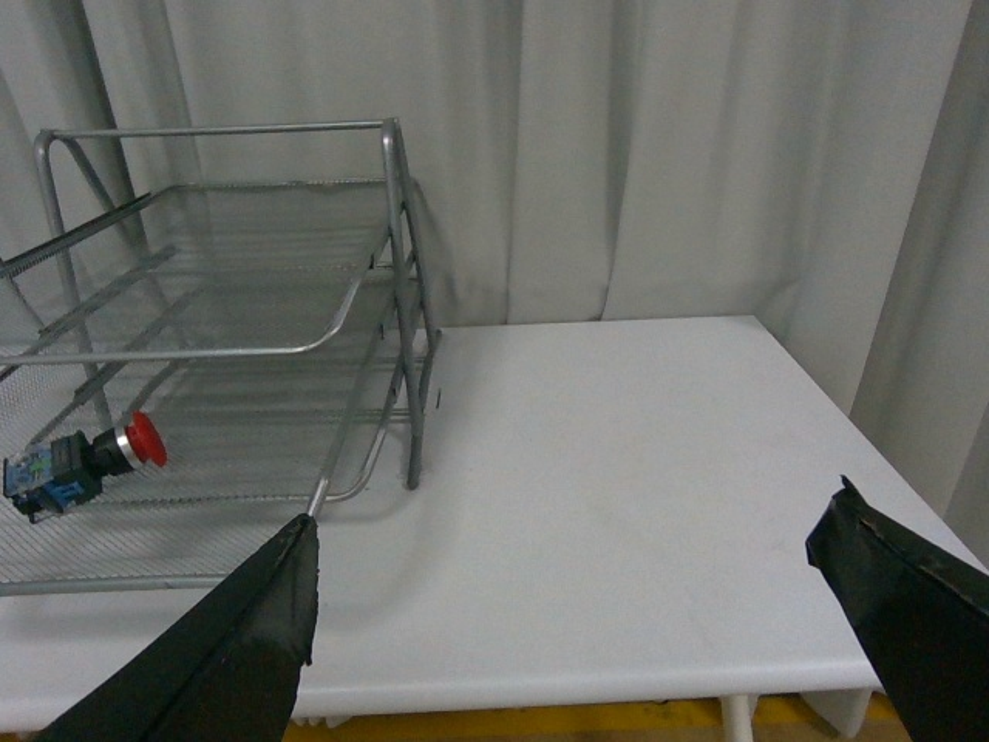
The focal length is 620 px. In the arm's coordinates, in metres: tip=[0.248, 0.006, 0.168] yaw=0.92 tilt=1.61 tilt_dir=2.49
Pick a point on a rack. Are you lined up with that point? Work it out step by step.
Rack: at (401, 294)
Spot straight below the gripper: below the picture
Offset right in the picture ≈ -0.089 m
Offset up in the picture ≈ 0.405 m
Picture right, in the arm's axes = (cos(yaw), sin(yaw)) = (cos(0.92), sin(0.92)) = (0.606, 0.796)
Picture up, in the arm's axes = (-sin(yaw), cos(yaw)) = (-0.796, 0.606)
Move = offset right × picture right + offset up × picture up = -0.089 × (0.606, 0.796) + 0.405 × (-0.796, 0.606) = (-0.376, 0.175) m
Target = tip + move = (0.248, 0.006) + (-0.376, 0.175) = (-0.128, 0.181) m
Length of the move = √((-0.376)² + 0.175²) = 0.415 m
Lined up (within 0.02 m)? 0.415 ≥ 0.02, so no
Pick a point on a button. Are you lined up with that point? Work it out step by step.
Button: at (79, 459)
Spot straight below the gripper: below the picture
Offset right in the picture ≈ -0.265 m
Offset up in the picture ≈ 0.226 m
Picture right, in the arm's axes = (cos(yaw), sin(yaw)) = (cos(0.92), sin(0.92)) = (0.606, 0.796)
Picture up, in the arm's axes = (-sin(yaw), cos(yaw)) = (-0.796, 0.606)
Move = offset right × picture right + offset up × picture up = -0.265 × (0.606, 0.796) + 0.226 × (-0.796, 0.606) = (-0.340, -0.074) m
Target = tip + move = (0.248, 0.006) + (-0.340, -0.074) = (-0.092, -0.068) m
Length of the move = √((-0.340)² + (-0.074)²) = 0.348 m
Lined up (within 0.02 m)? 0.348 ≥ 0.02, so no
